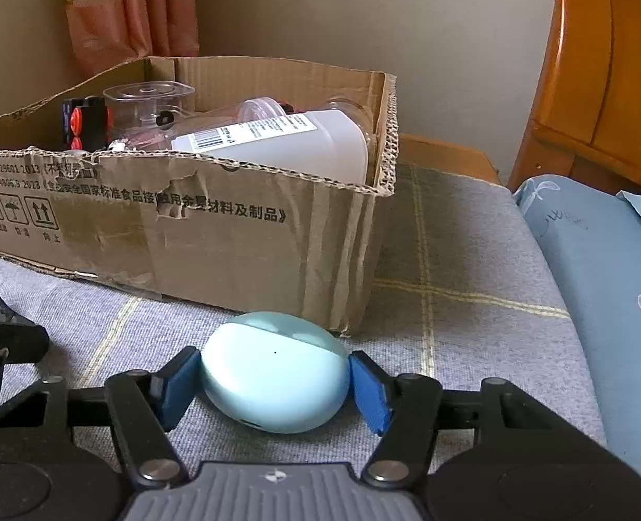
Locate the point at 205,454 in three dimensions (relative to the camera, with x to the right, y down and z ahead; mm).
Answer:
(-41, 72, 126)

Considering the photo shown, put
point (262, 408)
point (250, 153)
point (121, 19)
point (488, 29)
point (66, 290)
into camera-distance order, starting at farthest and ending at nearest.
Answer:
point (488, 29)
point (121, 19)
point (66, 290)
point (250, 153)
point (262, 408)

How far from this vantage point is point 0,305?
0.474 ft

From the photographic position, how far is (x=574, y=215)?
515 millimetres

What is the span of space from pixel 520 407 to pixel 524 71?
86.0 centimetres

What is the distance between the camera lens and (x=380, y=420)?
97mm

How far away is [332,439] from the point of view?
14.0 cm

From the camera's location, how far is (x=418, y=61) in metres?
0.75

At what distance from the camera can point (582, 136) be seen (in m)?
0.56

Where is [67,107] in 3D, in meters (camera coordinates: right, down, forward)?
(-0.176, -0.111, 0.218)

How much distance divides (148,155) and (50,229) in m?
0.08

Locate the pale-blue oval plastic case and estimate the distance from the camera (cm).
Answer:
[276,371], 12.4 cm

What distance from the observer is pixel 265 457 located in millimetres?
129

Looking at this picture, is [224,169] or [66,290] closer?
[224,169]

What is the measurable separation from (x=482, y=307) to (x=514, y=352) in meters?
0.03

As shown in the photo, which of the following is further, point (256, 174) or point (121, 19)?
point (121, 19)

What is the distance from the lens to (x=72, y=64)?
57.8 cm

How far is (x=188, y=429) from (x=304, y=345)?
2.25 inches
